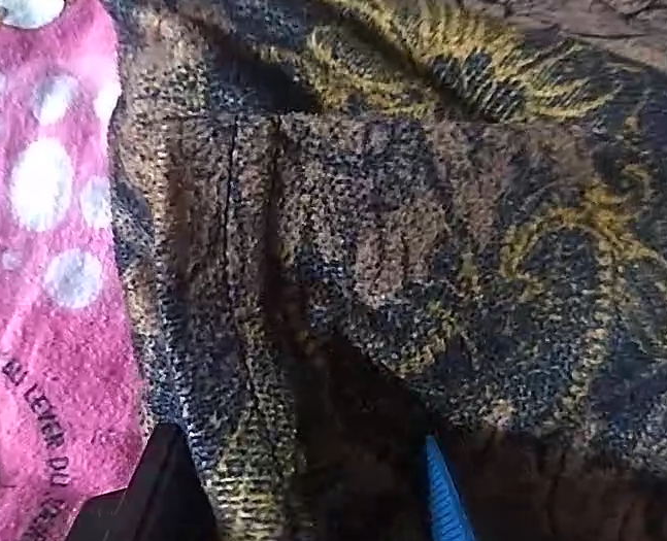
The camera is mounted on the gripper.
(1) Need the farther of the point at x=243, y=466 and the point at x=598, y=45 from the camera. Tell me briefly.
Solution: Probably the point at x=598, y=45.
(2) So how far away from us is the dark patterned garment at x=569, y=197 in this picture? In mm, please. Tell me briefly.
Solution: I'd estimate 119 millimetres.
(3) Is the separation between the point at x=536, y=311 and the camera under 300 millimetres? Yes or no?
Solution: yes
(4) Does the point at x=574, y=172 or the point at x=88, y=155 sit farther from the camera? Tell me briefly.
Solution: I think the point at x=88, y=155.
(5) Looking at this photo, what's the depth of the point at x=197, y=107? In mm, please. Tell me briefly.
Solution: 110 millimetres from the camera.
